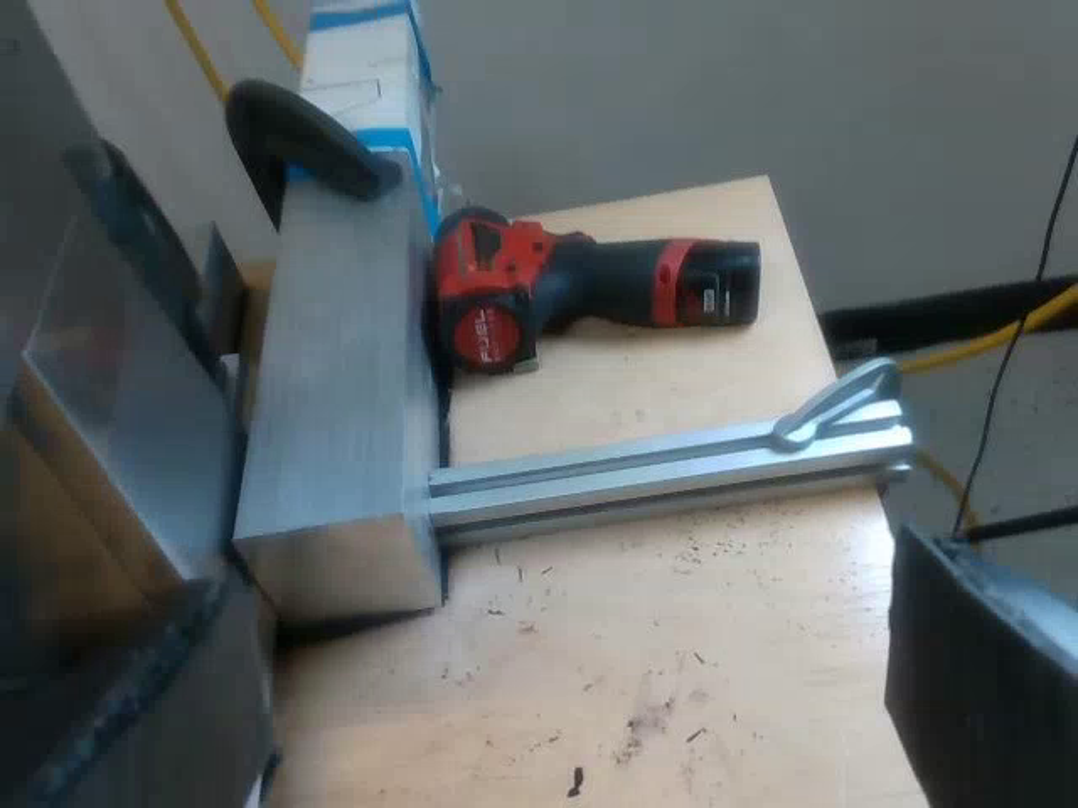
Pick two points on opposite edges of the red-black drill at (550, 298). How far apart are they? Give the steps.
Physical size ≈ 18.1 cm
Edges: (436, 284), (746, 323)
Size in the image = √((746 − 436)² + (323 − 284)²) = 312 px
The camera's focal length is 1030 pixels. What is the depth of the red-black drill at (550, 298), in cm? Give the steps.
Depth = focal length × physical size ÷ size in the image = 1030 × 18.1 ÷ 312 = 59.8 cm
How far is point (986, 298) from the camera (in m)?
1.471
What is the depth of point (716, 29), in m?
1.118
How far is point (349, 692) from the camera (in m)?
0.486
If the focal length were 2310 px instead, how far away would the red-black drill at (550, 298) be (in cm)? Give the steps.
Depth = focal length × physical size ÷ size in the image = 2310 × 18.1 ÷ 312 = 134.0 cm
